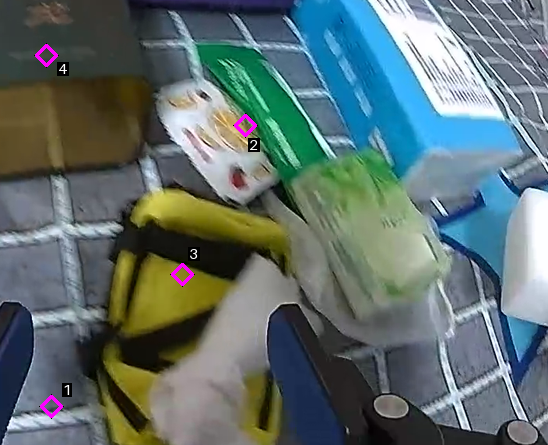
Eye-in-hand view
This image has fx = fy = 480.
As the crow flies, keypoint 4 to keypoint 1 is one hundred thirty-four millimetres.
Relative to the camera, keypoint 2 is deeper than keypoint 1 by eighty-eight millimetres.
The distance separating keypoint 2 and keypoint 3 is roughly ninety-five millimetres.
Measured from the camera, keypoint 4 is one hundred fifty-seven millimetres away.
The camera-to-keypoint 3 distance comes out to one hundred eighty-three millimetres.
